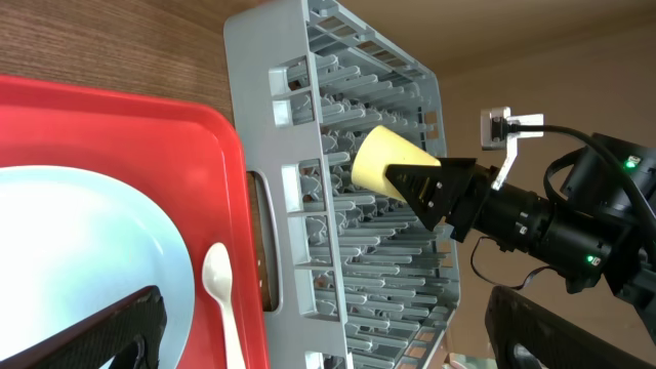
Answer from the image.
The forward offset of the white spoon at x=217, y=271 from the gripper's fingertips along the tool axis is 16.5 centimeters.
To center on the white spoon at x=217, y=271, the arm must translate left.
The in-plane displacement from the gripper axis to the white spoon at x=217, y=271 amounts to 10.1 centimeters to the left and 13.1 centimeters down.
